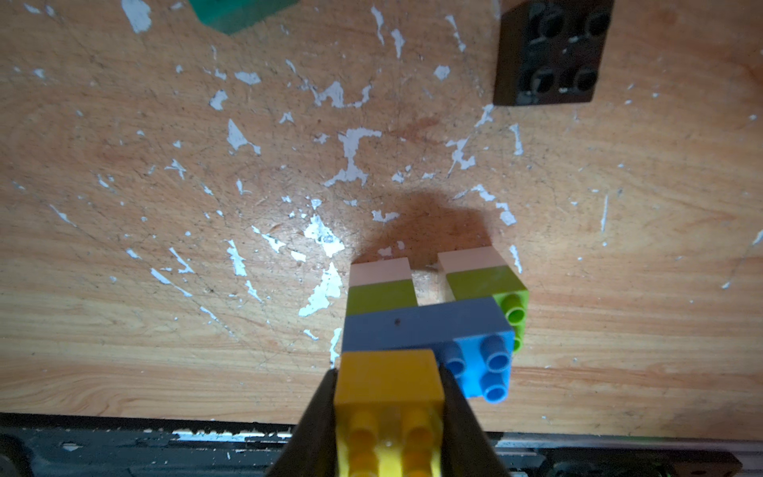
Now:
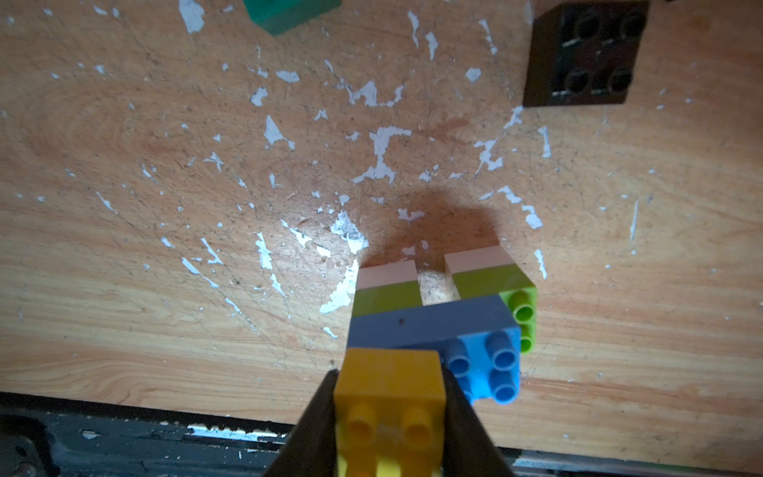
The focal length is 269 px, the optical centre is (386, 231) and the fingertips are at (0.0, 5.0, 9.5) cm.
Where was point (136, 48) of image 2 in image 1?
[78, 50]
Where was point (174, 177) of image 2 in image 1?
[134, 186]
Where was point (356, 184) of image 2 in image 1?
[327, 188]
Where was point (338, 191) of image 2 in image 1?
[310, 195]
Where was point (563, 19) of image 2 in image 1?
[529, 16]
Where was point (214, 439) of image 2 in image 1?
[201, 443]
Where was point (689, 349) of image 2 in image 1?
[656, 331]
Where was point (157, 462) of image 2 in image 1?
[144, 468]
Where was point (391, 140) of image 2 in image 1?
[361, 142]
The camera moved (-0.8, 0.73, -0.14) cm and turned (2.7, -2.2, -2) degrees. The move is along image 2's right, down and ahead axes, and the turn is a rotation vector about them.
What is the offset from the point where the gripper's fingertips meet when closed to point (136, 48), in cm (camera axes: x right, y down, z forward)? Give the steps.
In image 1: (78, 50)
Lens distortion: small
Corrected for the turn = (78, 50) rotated by (-2.7, 2.2, 2) degrees = (115, 65)
Shift in x = 115 - 136 = -21 px
Pixels from centre = 115 - 386 = -271 px
Depth = (focal length * move right - pixels from centre * move ahead) / shift = (269 * (-0.8) - (-271) * (-0.14)) / (-21) = (-215.2 - 37.94) / (-21) = -253.14 / (-21) = 12.1 cm
Right of the camera ≈ -11.3 cm
Down from the camera ≈ -7.8 cm
From the fingertips = (right, down, depth) - fingertips = (-11.3, -7.8, 12.1) - (0.0, 5.0, 9.5) = (-11.3, -12.8, 2.6) cm
Between the fingers? no
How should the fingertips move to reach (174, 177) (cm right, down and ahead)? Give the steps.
In image 1: (134, 186)
Lens distortion: small
Corrected for the turn = (134, 186) rotated by (-2.7, 2.2, 2) degrees = (156, 192)
Shift in x = 156 - 174 = -18 px
Pixels from centre = 156 - 386 = -230 px
Depth = (focal length * move right - pixels from centre * move ahead) / shift = (269 * (-0.8) - (-230) * (-0.14)) / (-18) = (-215.2 - 32.2) / (-18) = -247.4 / (-18) = 13.7 cm
Right of the camera ≈ -10.9 cm
Down from the camera ≈ -2.6 cm
From the fingertips = (right, down, depth) - fingertips = (-10.9, -2.6, 13.7) - (0.0, 5.0, 9.5) = (-10.9, -7.6, 4.2) cm
Between the fingers? no
